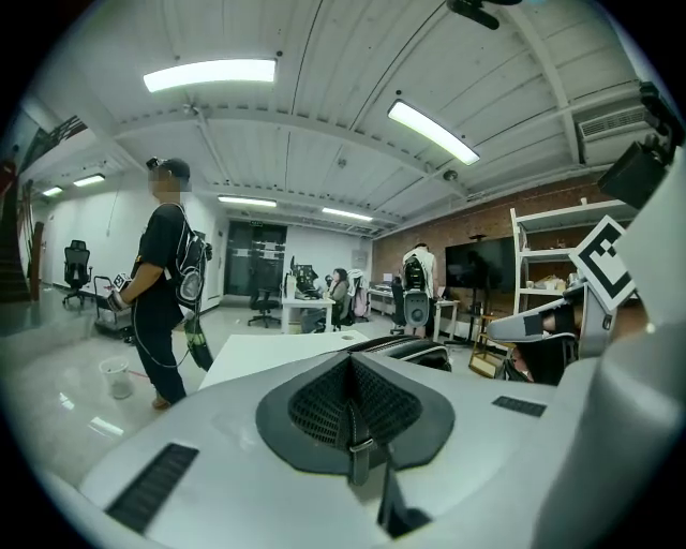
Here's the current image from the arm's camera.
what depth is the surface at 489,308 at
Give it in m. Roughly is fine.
2.05 m or so.

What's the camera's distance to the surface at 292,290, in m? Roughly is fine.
I'd estimate 1.71 m.

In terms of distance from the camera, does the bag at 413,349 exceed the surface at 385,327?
No

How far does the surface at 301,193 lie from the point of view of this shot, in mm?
3279 mm.

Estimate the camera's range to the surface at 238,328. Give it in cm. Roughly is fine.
The depth is 247 cm.

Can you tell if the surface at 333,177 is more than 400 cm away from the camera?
No

